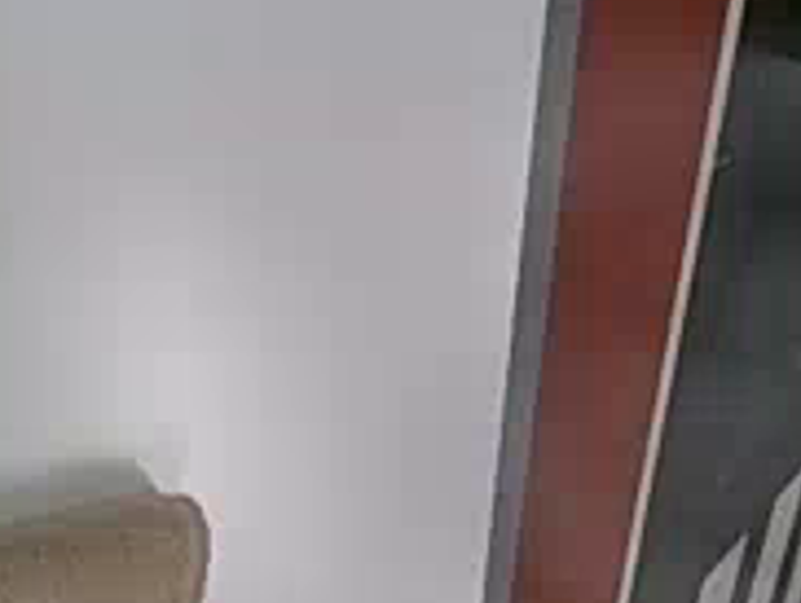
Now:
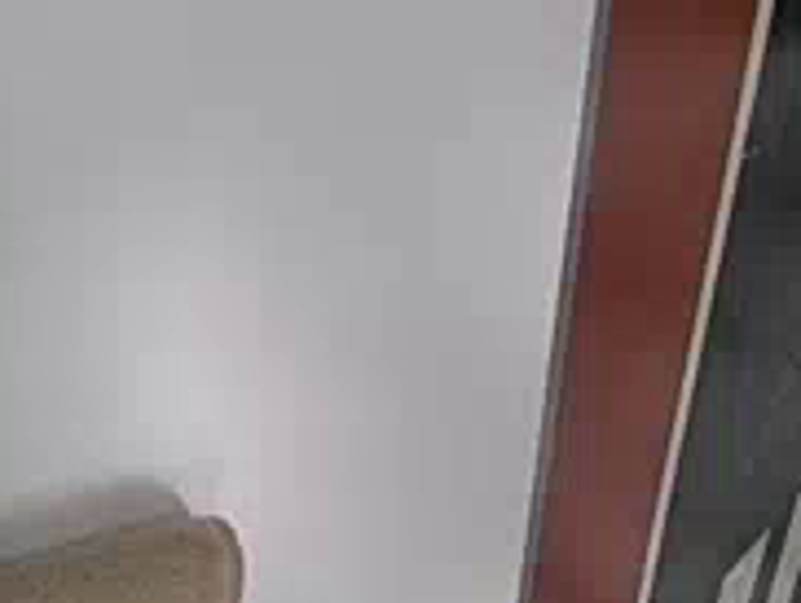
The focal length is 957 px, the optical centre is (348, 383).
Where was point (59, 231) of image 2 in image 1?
[29, 221]
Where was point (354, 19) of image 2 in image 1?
[309, 24]
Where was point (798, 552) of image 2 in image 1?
[776, 556]
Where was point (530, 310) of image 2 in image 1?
[489, 304]
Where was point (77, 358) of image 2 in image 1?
[47, 342]
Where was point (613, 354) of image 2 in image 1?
[589, 359]
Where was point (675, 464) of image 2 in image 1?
[652, 468]
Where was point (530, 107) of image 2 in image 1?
[483, 109]
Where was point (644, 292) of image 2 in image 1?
[619, 298]
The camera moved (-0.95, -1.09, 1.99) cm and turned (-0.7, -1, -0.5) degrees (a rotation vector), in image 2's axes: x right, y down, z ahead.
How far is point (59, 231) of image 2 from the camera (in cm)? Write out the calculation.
In image 1: (29, 221)
Lens distortion: small
Without the rotation = (29, 221) rotated by (0.7, 1, 0.5) degrees = (48, 207)
Disparity in y = 207 − 231 = -24 px
Pixels from centre = 207 − 383 = -176 px
Depth = (focal length × move down − pixels from centre × move ahead) ÷ disparity = (957 × (-1.09) − (-176) × 1.99) ÷ (-24) = (-1043.13 − (-350.24)) ÷ (-24) = -692.89 ÷ (-24) = 28.9 cm
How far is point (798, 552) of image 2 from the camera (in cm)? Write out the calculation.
In image 1: (776, 556)
Lens distortion: small
Without the rotation = (776, 556) rotated by (0.7, 1, 0.5) degrees = (794, 549)
Disparity in x = 794 − 798 = -4 px, too small to triangulate
Depth ≈ 520.2 cm
